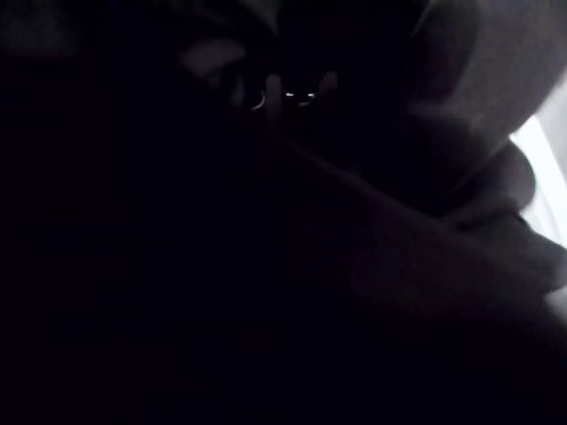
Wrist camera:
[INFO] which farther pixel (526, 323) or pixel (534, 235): Pixel (534, 235).
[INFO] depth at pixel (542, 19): 85 millimeters.
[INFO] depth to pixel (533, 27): 86 millimeters.
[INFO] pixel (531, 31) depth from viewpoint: 92 millimeters.
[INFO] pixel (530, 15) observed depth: 84 millimeters.
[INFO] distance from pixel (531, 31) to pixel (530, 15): 12 millimeters.
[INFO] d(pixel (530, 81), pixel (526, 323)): 82 millimeters.
